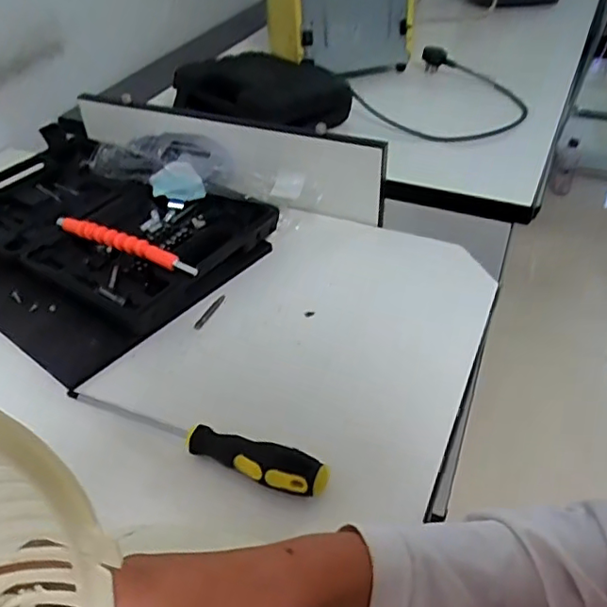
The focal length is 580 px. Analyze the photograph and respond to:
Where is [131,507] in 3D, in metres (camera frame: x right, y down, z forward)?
(-0.120, 0.142, 0.404)

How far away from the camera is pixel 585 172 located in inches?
83.74

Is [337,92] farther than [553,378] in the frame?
No

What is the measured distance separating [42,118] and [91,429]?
575mm

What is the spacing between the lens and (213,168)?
64.5 centimetres

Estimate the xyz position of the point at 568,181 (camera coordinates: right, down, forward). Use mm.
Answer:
(934, -429, 2046)

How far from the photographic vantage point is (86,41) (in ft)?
3.77

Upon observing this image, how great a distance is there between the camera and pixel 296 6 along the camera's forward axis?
874 millimetres

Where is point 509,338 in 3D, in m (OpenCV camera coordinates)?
(0.540, 0.093, 1.525)

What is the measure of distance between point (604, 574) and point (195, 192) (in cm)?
51.4

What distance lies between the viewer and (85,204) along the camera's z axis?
0.69 m

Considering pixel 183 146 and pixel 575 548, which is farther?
pixel 183 146

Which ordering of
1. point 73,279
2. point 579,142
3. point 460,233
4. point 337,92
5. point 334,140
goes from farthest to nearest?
point 579,142, point 337,92, point 460,233, point 334,140, point 73,279

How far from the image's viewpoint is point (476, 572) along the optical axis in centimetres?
28.0

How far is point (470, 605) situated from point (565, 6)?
128.7 cm

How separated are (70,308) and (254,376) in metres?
0.18

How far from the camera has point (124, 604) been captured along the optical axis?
0.23 meters

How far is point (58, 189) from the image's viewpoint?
69.4cm

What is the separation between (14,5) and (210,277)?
1.688 feet

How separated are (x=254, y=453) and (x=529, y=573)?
0.613 feet

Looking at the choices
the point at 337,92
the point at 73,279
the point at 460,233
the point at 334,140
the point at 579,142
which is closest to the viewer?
the point at 73,279

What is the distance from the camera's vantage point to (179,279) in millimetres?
529

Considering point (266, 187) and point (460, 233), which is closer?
point (266, 187)
